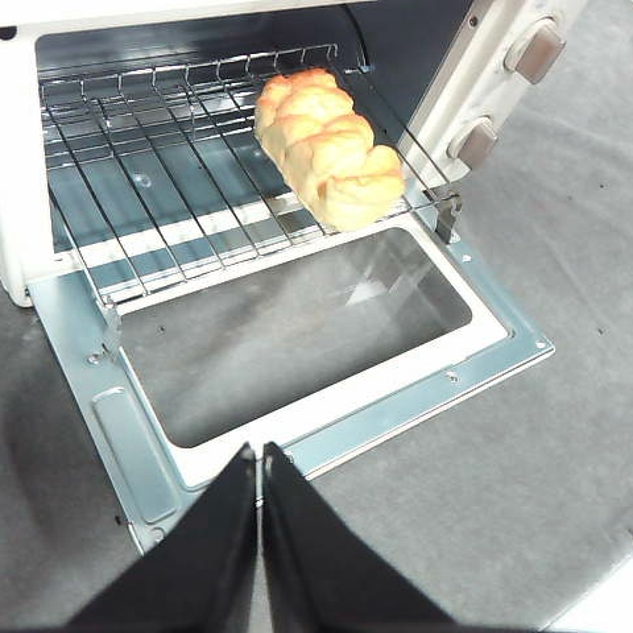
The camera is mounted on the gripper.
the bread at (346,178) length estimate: 11.0 cm.
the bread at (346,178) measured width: 5.9 cm.
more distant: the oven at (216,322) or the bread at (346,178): The oven.
